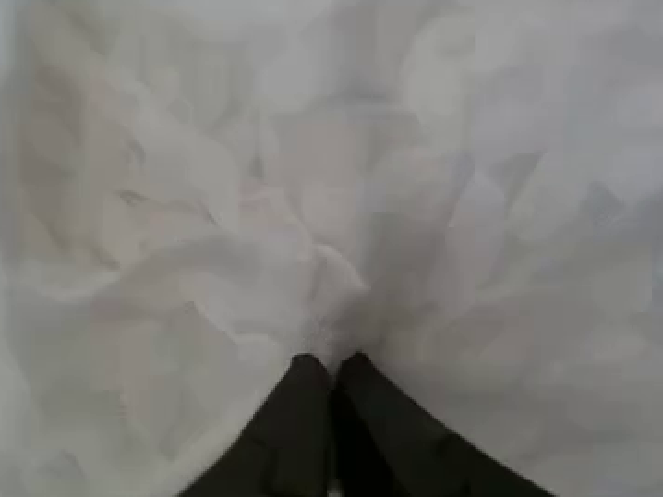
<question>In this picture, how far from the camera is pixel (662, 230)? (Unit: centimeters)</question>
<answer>10.3 centimeters</answer>
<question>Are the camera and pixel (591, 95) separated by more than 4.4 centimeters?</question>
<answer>yes</answer>
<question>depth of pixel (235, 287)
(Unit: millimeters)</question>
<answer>117 millimeters</answer>
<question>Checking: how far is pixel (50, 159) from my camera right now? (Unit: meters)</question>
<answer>0.128 meters</answer>
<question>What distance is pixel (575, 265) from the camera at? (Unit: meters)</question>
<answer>0.104 meters</answer>
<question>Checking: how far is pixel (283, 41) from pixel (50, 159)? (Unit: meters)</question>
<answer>0.057 meters</answer>
